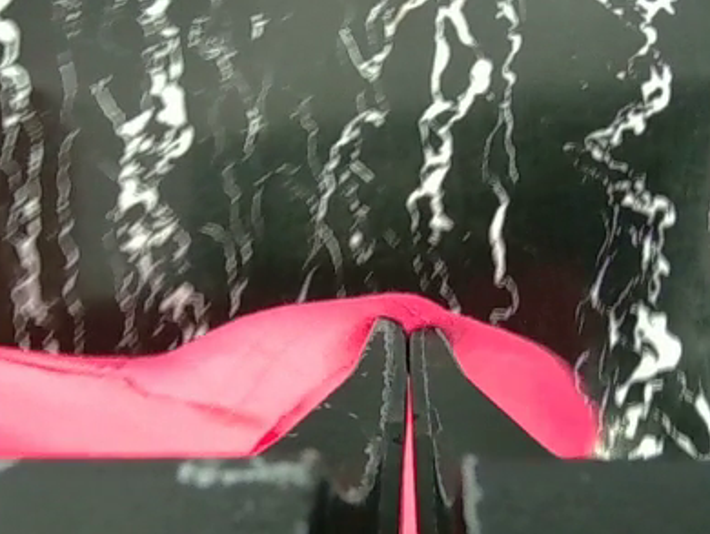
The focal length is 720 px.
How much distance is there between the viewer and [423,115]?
45.1 centimetres

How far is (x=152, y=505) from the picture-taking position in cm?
3.5

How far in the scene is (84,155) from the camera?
0.537 m

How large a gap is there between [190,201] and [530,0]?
0.869 ft

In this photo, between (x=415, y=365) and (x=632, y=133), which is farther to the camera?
(x=632, y=133)

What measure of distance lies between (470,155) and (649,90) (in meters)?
0.113

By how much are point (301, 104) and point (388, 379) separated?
15.49 inches

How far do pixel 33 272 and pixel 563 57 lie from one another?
1.350ft

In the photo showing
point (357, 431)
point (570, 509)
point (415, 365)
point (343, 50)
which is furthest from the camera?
point (343, 50)

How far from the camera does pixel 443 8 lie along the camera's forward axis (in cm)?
44.5

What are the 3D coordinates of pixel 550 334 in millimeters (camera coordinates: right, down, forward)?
(119, 41, 426)

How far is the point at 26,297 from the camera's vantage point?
0.556 metres

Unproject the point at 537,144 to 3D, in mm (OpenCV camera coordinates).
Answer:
(112, -75, 427)

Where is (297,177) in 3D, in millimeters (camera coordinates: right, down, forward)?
(-38, -60, 480)

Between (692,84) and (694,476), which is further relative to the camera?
(692,84)

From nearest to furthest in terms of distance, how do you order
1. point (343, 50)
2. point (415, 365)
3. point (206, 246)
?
point (415, 365), point (343, 50), point (206, 246)

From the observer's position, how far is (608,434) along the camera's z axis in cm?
41.6

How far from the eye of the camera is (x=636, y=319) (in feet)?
1.341

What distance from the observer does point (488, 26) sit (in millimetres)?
435

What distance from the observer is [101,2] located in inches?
20.91

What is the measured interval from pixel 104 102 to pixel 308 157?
167 mm

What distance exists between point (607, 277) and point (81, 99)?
394mm

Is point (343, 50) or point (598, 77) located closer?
point (598, 77)
